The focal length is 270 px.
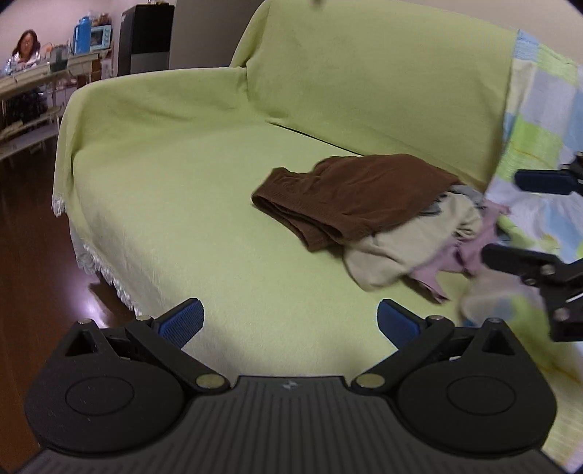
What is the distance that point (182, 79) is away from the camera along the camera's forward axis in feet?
2.010

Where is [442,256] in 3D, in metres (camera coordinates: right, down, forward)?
(0.195, 0.023, 0.314)

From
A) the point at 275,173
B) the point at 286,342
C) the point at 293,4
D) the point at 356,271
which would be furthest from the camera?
the point at 293,4

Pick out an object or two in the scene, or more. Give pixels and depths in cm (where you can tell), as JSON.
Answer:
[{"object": "pink garment", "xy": [470, 252], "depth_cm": 30.9}, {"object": "brown garment", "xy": [359, 195], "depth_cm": 35.0}, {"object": "checked blanket", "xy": [536, 139]}, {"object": "green sofa cover", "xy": [182, 204], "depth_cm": 36.8}, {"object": "beige garment", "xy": [412, 243], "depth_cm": 30.5}]

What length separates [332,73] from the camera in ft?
2.102

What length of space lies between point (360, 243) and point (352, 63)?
0.563 metres

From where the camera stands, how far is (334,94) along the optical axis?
657mm

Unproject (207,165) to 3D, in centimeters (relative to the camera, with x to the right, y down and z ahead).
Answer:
(-15.6, -13.6, 47.7)

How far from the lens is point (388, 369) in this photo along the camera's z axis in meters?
0.065

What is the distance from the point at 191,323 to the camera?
122 mm

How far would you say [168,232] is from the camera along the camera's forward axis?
0.321m

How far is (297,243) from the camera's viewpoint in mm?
336

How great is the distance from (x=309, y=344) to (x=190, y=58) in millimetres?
2047

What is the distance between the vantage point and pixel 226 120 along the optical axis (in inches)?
29.24

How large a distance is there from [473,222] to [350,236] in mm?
199

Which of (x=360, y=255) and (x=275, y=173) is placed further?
(x=275, y=173)

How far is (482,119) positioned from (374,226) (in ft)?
1.500

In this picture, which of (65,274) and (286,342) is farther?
(65,274)
